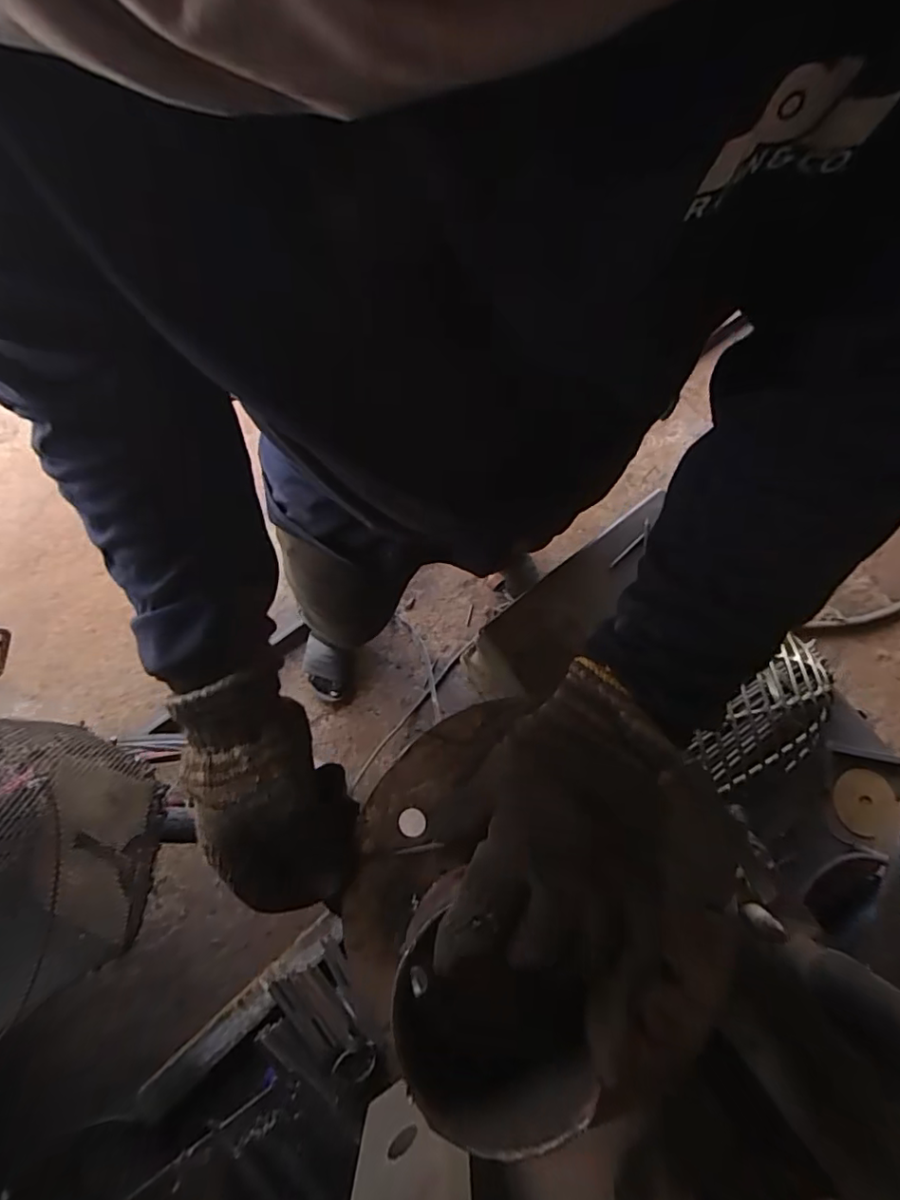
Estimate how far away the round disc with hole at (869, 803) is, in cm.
71.2
